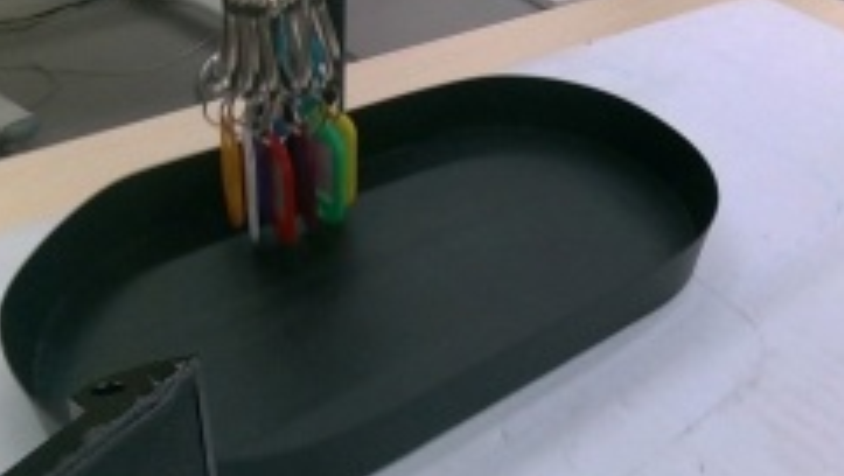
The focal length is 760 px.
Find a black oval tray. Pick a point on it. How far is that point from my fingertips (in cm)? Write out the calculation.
Where the fingertips would meet: pixel (565, 396), depth ≈ 11.4 cm
Black oval tray: pixel (635, 243), depth ≈ 35.2 cm
Forward = object depth − fingertip depth = 35.2 − 11.4 = 23.8 cm
Right of the fingertips ≈ 5.3 cm
Down from the fingertips ≈ -5.5 cm
Straight-line distance = √(forward² + right² + down²) = √(23.8² + 5.3² + (-5.5)²) = 25.0 cm
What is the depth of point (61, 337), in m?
0.271
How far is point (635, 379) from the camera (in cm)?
29.4
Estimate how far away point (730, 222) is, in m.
0.372
